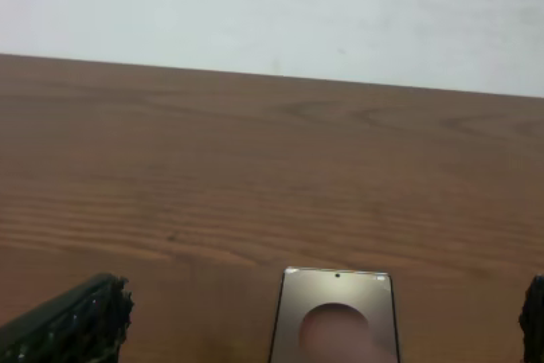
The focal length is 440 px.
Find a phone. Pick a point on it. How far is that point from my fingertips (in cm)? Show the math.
Where the fingertips would meet: at (325, 300), depth ~ 9.5 cm
Phone: at (333, 348), depth ~ 26.9 cm
Ahead = object depth - fingertip depth = 26.9 - 9.5 = 17.4 cm
Right of the fingertips ~ 0.3 cm
Down from the fingertips ~ 9.2 cm
Distance = sqrt(ahead**2 + right**2 + down**2) = sqrt(17.4**2 + 0.3**2 + 9.2**2) = 19.7 cm
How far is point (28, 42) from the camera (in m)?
0.605
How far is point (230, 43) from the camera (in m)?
0.608
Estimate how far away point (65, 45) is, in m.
0.607
